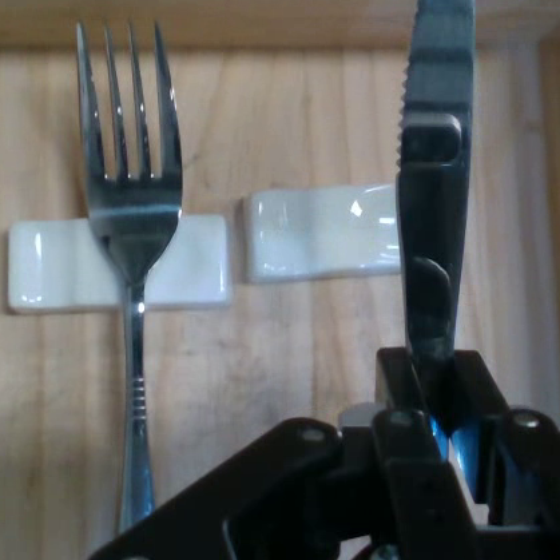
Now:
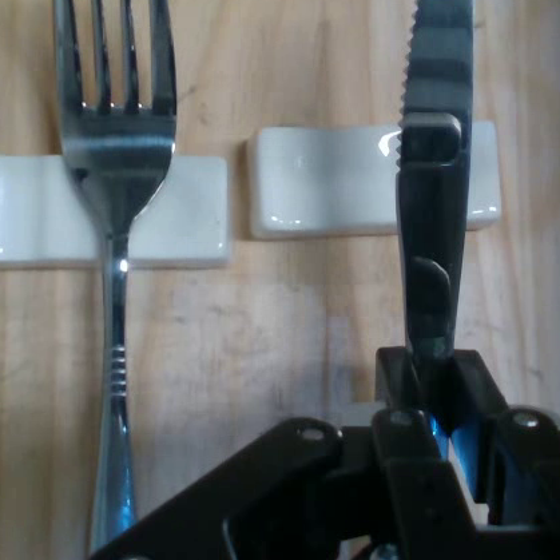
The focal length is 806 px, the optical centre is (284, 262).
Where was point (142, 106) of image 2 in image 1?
[154, 175]
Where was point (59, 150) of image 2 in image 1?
[86, 214]
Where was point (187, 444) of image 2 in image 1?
[198, 459]
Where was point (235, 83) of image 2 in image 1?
[233, 151]
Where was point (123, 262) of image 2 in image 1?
[141, 305]
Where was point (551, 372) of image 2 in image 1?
[509, 390]
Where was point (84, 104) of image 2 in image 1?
[106, 175]
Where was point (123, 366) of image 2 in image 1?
[143, 394]
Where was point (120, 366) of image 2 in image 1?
[140, 394]
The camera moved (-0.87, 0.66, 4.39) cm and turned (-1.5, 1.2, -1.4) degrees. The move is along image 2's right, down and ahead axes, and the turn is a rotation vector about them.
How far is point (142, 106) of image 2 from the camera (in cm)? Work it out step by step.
Match in image 1: (154, 175)
Lens distortion: small
Corrected for the turn = (154, 175) rotated by (1.5, -1.2, 1.4) degrees = (139, 150)
Parallax in y = 150 - 106 = 44 px
Pixels from centre = 150 - 262 = -112 px
Depth = (focal length * move down - pixels from centre * move ahead) / parallax = (806 * 0.66 - (-112) * 4.39) / 44 = (531.96 - (-491.68)) / 44 = 1023.64 / 44 = 23.3 cm
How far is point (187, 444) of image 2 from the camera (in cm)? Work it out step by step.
Match in image 1: (198, 459)
Lens distortion: small
Corrected for the turn = (198, 459) rotated by (1.5, -1.2, 1.4) degrees = (177, 435)
Parallax in x = 177 - 187 = -10 px
Pixels from centre = 177 - 284 = -107 px
Depth = (focal length * move right - pixels from centre * move ahead) / parallax = (806 * (-0.87) - (-107) * 4.39) / (-10) = (-701.22 - (-469.73)) / (-10) = -231.49 / (-10) = 23.1 cm
